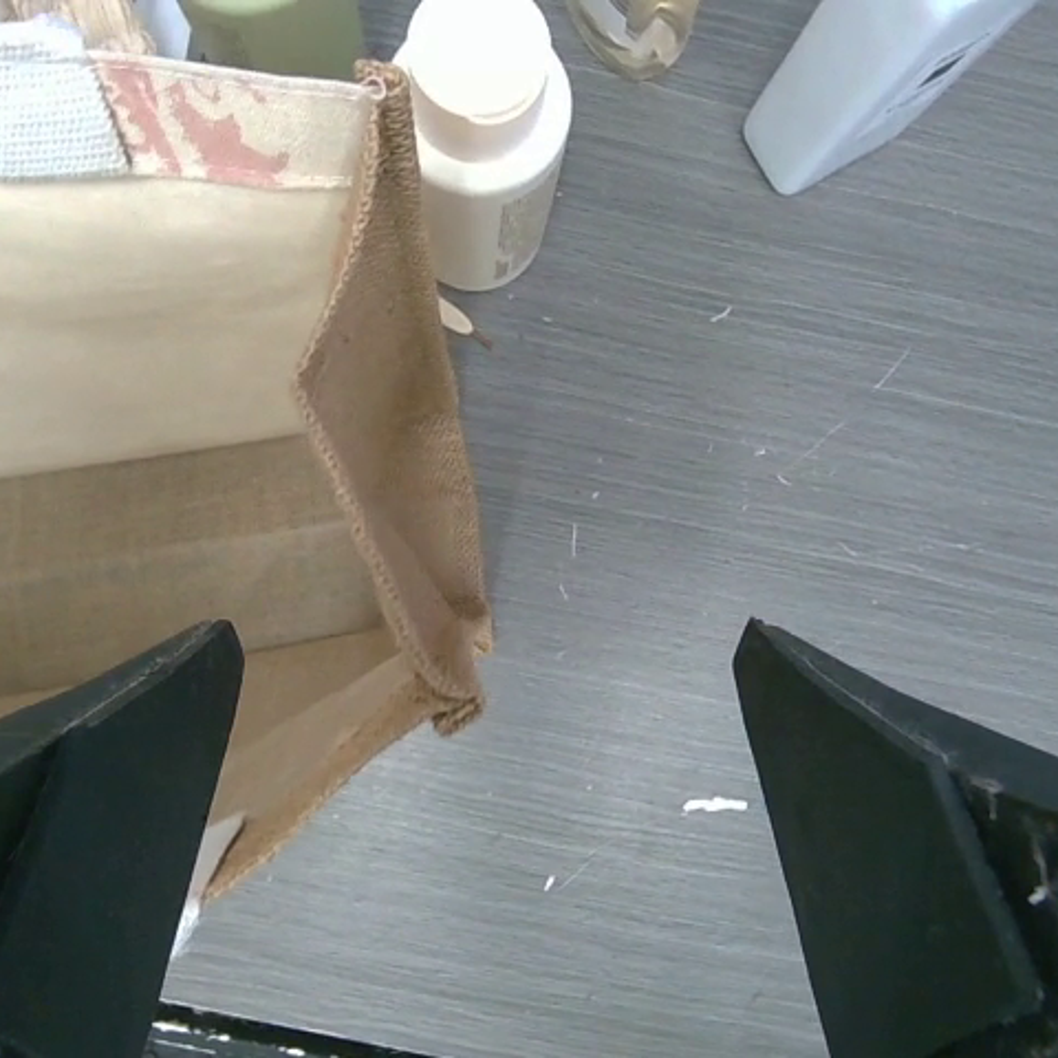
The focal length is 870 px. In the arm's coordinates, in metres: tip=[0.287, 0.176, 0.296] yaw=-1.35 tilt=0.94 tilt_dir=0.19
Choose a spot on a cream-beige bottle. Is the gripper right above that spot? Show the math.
Cream-beige bottle: at (483, 144)
Spot straight below the gripper: (472, 613)
Gap right in the picture ≈ 0.003 m
Gap up in the picture ≈ 0.163 m
Picture right, in the arm's axes = (cos(yaw), sin(yaw)) = (cos(-1.35), sin(-1.35)) = (0.219, -0.976)
Picture up, in the arm's axes = (-sin(yaw), cos(yaw)) = (0.976, 0.219)
Move = gap right * picture right + gap up * picture up = 0.003 * (0.219, -0.976) + 0.163 * (0.976, 0.219) = (0.160, 0.033) m
New position = tip + move = (0.287, 0.176) + (0.160, 0.033) = (0.447, 0.209) m
Distance to move = sqrt(0.160^2 + 0.033^2) = 0.163 m
Lined up (within 0.02 m)? 0.163 >= 0.02, so no
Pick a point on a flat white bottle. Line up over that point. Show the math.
Flat white bottle: at (873, 76)
Spot straight below the gripper: (472, 613)
Gap right in the picture ≈ 0.153 m
Gap up in the picture ≈ 0.207 m
Picture right, in the arm's axes = (cos(yaw), sin(yaw)) = (cos(-1.35), sin(-1.35)) = (0.219, -0.976)
Picture up, in the arm's axes = (-sin(yaw), cos(yaw)) = (0.976, 0.219)
Move = gap right * picture right + gap up * picture up = 0.153 * (0.219, -0.976) + 0.207 * (0.976, 0.219) = (0.236, -0.104) m
New position = tip + move = (0.287, 0.176) + (0.236, -0.104) = (0.523, 0.072) m
Distance to move = sqrt(0.236^2 + (-0.104)^2) = 0.258 m
Lined up before the move (within 0.02 m)? 0.258 >= 0.02, so no
